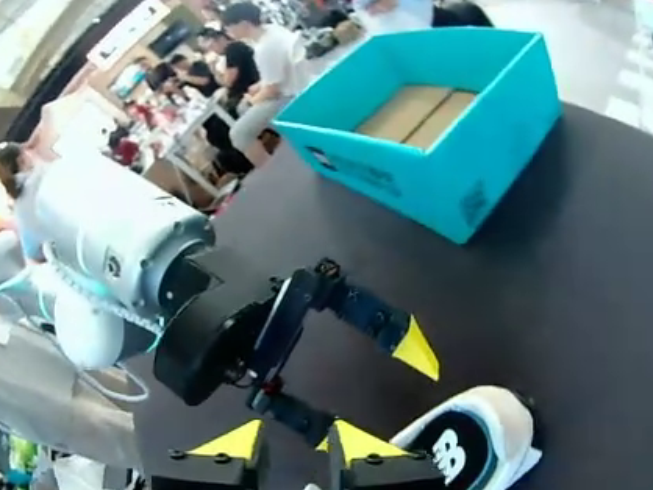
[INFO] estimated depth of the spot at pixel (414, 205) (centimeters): 39
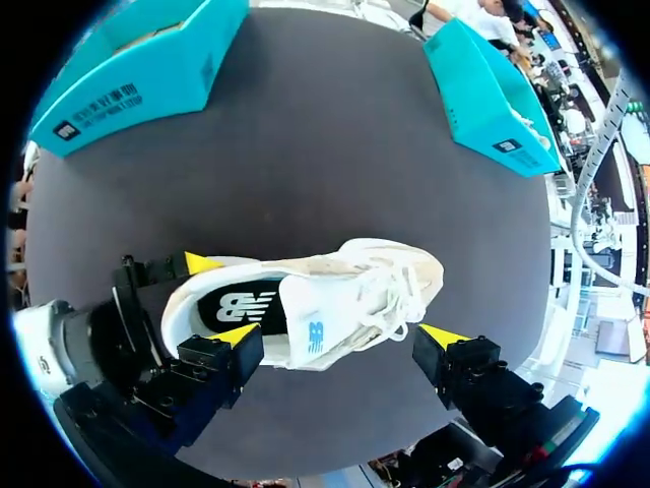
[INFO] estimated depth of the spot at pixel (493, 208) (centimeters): 36
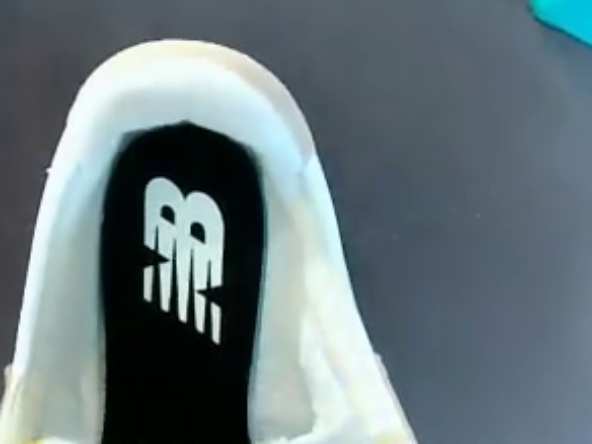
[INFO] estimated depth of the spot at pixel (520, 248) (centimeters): 24
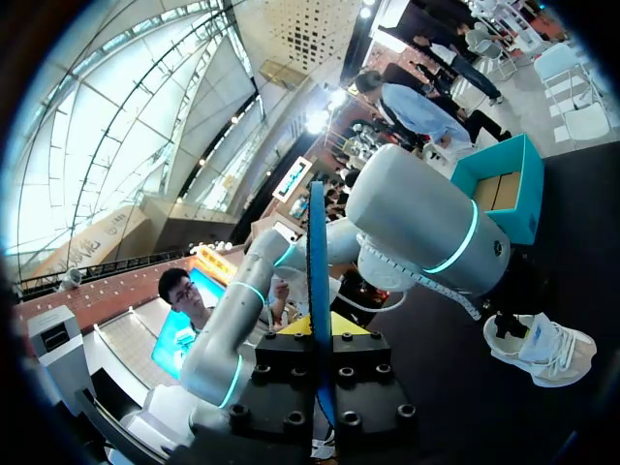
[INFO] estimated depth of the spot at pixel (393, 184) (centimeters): 16
